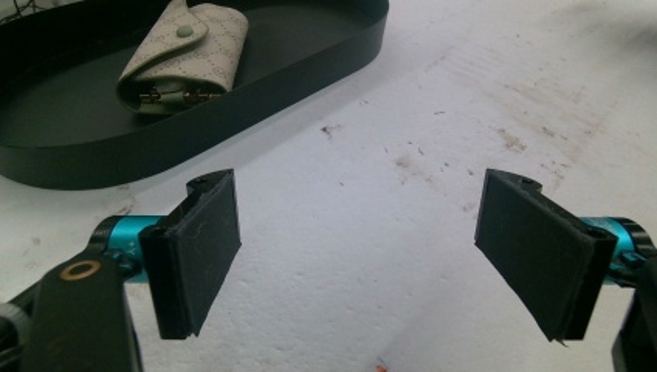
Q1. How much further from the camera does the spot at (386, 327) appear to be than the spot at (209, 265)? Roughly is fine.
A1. About 5 centimeters.

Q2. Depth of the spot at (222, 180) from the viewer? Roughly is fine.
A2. I'd say 10 centimeters.

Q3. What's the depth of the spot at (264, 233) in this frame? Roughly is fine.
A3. It's 16 centimeters away.

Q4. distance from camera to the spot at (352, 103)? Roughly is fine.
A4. About 23 centimeters from the camera.

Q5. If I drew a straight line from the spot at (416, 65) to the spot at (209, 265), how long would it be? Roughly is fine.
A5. approx 24 centimeters

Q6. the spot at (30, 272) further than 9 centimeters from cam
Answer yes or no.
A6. Yes.

